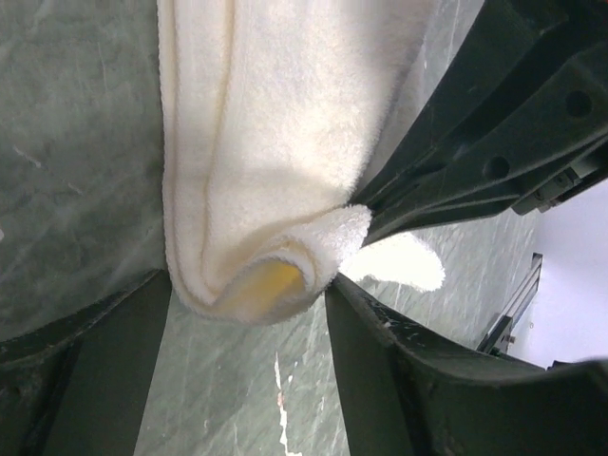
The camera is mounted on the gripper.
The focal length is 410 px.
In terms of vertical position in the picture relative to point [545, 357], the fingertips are further up.
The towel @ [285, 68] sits 0.08 m from the gripper's fingertips.
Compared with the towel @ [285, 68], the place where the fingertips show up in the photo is lower.
